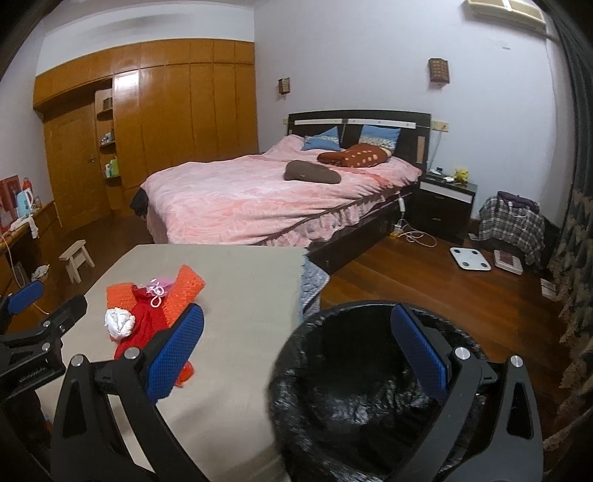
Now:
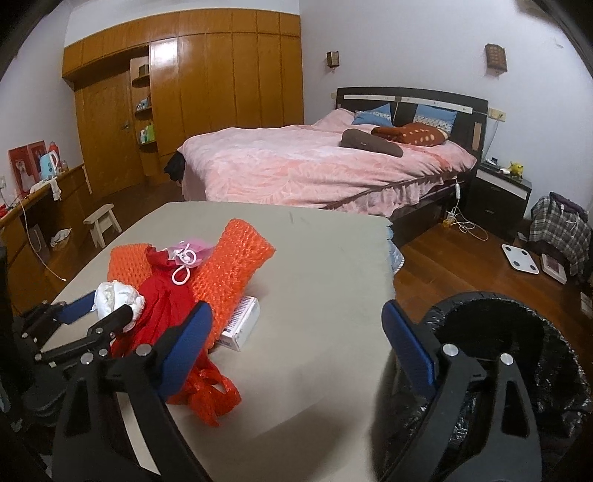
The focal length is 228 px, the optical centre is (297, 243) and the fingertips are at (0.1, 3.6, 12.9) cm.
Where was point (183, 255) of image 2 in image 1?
[155, 290]
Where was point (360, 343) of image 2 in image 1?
[268, 340]
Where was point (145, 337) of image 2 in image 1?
[136, 342]
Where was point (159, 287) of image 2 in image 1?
[143, 309]
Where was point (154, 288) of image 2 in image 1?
[140, 310]
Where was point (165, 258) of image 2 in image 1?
[145, 292]
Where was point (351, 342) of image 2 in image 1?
[262, 340]
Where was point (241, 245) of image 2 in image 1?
[187, 282]
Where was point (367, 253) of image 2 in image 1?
[282, 278]
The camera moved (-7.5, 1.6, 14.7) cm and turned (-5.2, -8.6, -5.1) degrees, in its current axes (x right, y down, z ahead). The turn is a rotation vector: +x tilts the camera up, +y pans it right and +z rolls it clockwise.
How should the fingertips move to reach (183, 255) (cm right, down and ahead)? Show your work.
Match in image 1: (155, 290)
Lens distortion: too large to triangulate
Depth: about 21.5 cm
Right of the camera: about -11.9 cm
Down from the camera: about 1.3 cm
Offset = (right, down, depth) - fingertips = (-11.9, 1.3, 21.5) - (0.1, 3.6, 12.9) = (-12.0, -2.3, 8.6) cm
If I closed now, would that point be between the fingertips? no
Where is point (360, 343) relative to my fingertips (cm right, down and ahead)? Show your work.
Match in image 1: (268, 340)
Lens distortion: too large to triangulate
Depth: about 21.2 cm
Right of the camera: about 6.5 cm
Down from the camera: about 10.3 cm
Offset = (right, down, depth) - fingertips = (6.5, 10.3, 21.2) - (0.1, 3.6, 12.9) = (6.4, 6.7, 8.3) cm
If I closed now, would that point be between the fingertips? no
